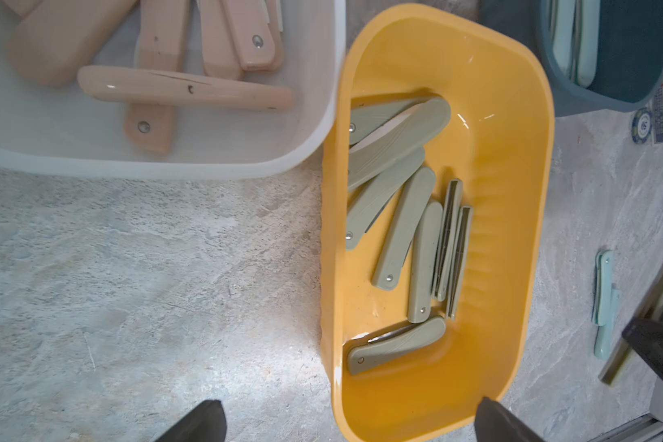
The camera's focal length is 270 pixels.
I want to point straight at the yellow tray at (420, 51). In my camera view, up or down?
A. down B. up

B. up

Is the yellow tray to the gripper's left or to its right?
A. right B. left

A. right

How far ahead, along the approach direction, is the yellow tray from the gripper fingers?
A. 11.4 inches B. 23.2 inches C. 2.7 inches D. 5.6 inches

D. 5.6 inches

